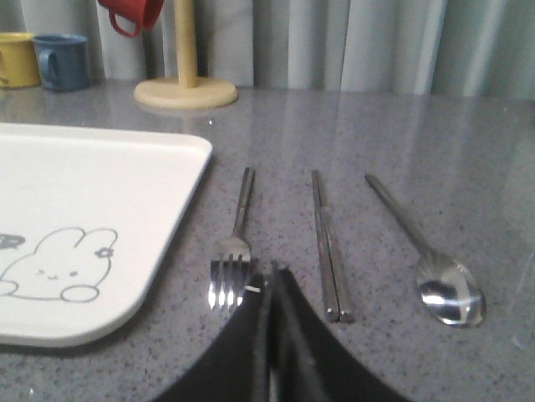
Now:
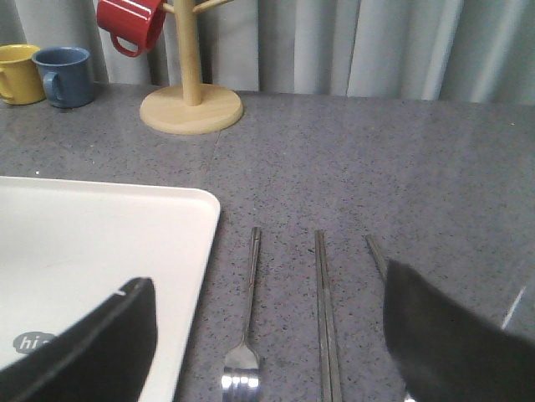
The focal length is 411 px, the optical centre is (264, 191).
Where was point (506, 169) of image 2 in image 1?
[504, 136]
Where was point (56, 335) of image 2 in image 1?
[24, 236]
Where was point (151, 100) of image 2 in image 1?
[146, 84]
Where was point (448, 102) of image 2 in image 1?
[440, 95]
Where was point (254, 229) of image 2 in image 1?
[247, 168]
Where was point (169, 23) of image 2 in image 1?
[167, 10]
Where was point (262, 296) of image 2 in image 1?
[255, 214]
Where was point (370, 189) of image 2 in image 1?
[367, 146]
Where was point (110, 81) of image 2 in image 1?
[107, 76]
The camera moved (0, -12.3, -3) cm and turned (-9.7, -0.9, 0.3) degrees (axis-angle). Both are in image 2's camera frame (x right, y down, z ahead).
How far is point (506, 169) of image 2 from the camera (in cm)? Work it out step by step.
In image 1: (504, 136)
Lens distortion: small
Corrected for the turn = (504, 136) rotated by (9.7, 0.9, -0.3) degrees = (522, 61)
Parallax in y = 61 - 169 = -108 px
Pixels from centre = 61 - 191 = -130 px
Depth = (focal length * move down - pixels from centre * move ahead) / parallax = (411 * (-12.3) - (-130) * (-3)) / (-108) = (-5055.3 - 390) / (-108) = -5445.3 / (-108) = 50.4 cm
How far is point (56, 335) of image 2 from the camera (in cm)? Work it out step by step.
In image 1: (24, 236)
Lens distortion: small
Corrected for the turn = (24, 236) rotated by (9.7, 0.9, -0.3) degrees = (34, 167)
Parallax in y = 167 - 335 = -168 px
Pixels from centre = 167 - 191 = -24 px
Depth = (focal length * move down - pixels from centre * move ahead) / parallax = (411 * (-12.3) - (-24) * (-3)) / (-168) = (-5055.3 - 72) / (-168) = -5127.3 / (-168) = 30.5 cm
